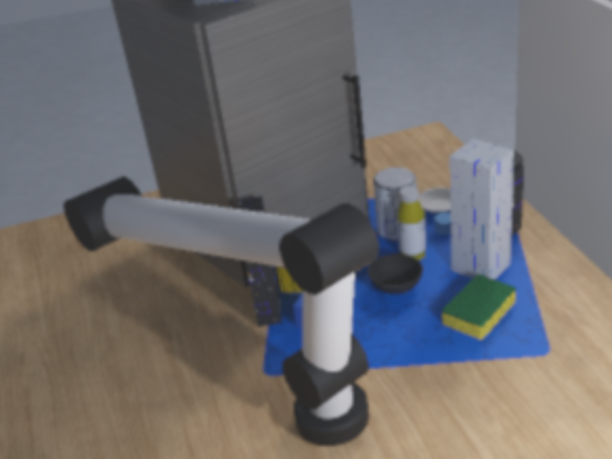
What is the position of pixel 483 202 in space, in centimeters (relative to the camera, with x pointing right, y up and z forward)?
(26.9, 4.2, 127.5)

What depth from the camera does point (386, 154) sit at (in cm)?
175.0

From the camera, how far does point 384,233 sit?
1.49m

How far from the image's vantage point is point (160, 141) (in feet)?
4.70

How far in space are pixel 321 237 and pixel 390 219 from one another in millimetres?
553

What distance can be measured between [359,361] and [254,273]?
0.26m

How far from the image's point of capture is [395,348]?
125.6cm

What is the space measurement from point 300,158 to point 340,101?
0.11m

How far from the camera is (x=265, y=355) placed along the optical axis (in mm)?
1282

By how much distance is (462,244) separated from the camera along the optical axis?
53.16 inches

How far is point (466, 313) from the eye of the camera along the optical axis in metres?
1.26

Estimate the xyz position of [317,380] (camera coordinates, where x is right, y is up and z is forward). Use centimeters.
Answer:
(1.5, -18.5, 105.2)

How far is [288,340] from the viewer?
1303 millimetres

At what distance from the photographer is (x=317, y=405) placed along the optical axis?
107.1 cm

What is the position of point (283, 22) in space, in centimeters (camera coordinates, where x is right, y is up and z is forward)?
(-3.0, 30.0, 125.1)

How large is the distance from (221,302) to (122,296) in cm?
16.7
